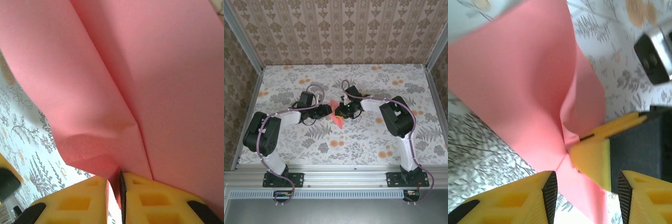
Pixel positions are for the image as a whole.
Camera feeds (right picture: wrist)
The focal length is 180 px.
For the TCP to reach the folded pink paper at (526, 79), what translation is needed in the TCP frame in centimetres? Reply in plain English. About 4.1 cm to the left, 3.8 cm up and 5.2 cm forward.
